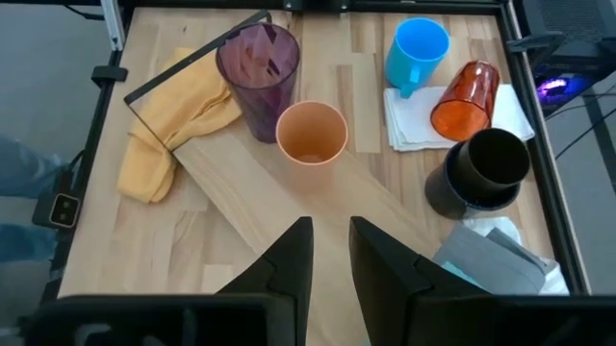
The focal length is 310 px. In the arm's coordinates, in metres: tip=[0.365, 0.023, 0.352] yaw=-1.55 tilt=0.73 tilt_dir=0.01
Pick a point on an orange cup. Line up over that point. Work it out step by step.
Orange cup: at (312, 134)
Spot straight below the gripper: (311, 280)
Gap right in the image ~ 0.001 m
Gap up in the image ~ 0.177 m
Image right, in the arm's axes = (cos(yaw), sin(yaw)) = (cos(-1.55), sin(-1.55)) = (0.021, -1.000)
Image up, in the arm's axes = (-sin(yaw), cos(yaw)) = (1.000, 0.021)
Move = gap right * image right + gap up * image up = 0.001 * (0.021, -1.000) + 0.177 * (1.000, 0.021) = (0.177, 0.003) m
New position = tip + move = (0.365, 0.023) + (0.177, 0.003) = (0.542, 0.026) m
Distance to move = sqrt(0.177**2 + 0.003**2) = 0.177 m
Lined up before moving (within 0.02 m)? 0.177 >= 0.02, so no
